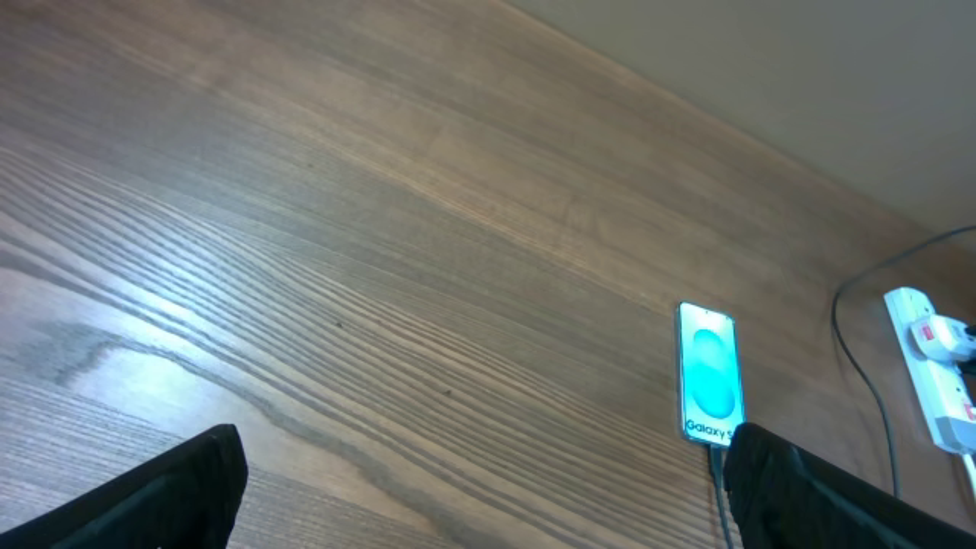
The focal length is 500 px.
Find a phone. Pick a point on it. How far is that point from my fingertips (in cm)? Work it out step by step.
Where the fingertips would meet: at (485, 450), depth ≈ 9.5 cm
Phone: at (709, 380), depth ≈ 48.9 cm
Ahead = object depth - fingertip depth = 48.9 - 9.5 = 39.4 cm
Right of the fingertips ≈ 21.9 cm
Down from the fingertips ≈ 7.0 cm
Straight-line distance = √(ahead² + right² + down²) = √(39.4² + 21.9² + 7.0²) = 45.6 cm
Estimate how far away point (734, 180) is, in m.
0.671
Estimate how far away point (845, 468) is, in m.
0.499
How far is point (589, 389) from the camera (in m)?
0.446
